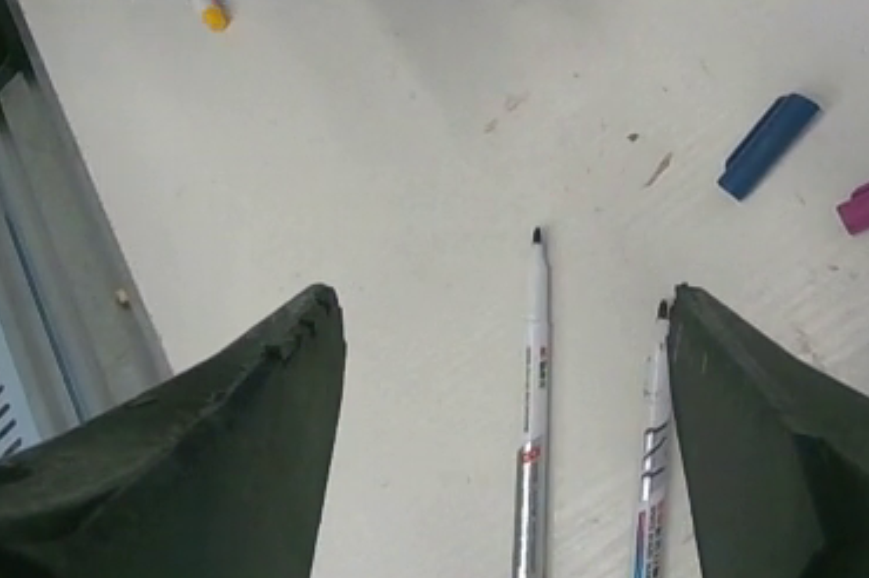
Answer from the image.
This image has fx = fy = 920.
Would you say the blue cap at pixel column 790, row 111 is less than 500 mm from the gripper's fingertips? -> yes
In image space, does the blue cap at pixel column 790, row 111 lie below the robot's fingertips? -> no
